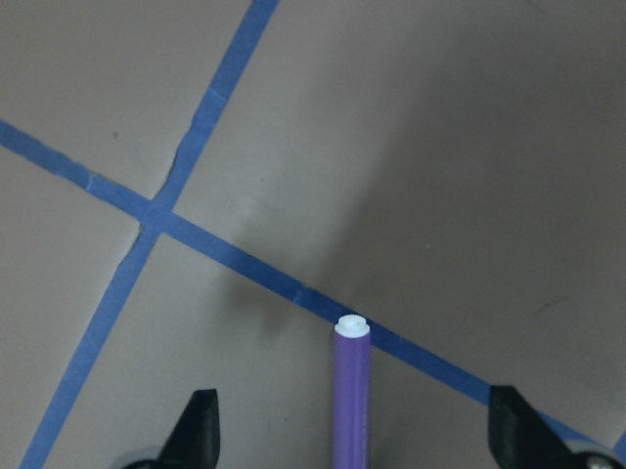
Question: Relative to my fingertips, how far to the side is the purple pen seen at (353, 336), in centimetres?
Answer: Roughly 0.3 centimeters to the right for the purple pen seen at (353, 336).

Question: How deep is the purple pen seen at (353, 336) relative to the fingertips, in the gripper's pointing direction, in centimetres?
Answer: Roughly 3.4 centimeters ahead of the tips.

Question: Am I supposed to move up or down in my camera frame to point at the purple pen seen at (353, 336)?
Answer: Shift up, then it points at the purple pen seen at (353, 336).

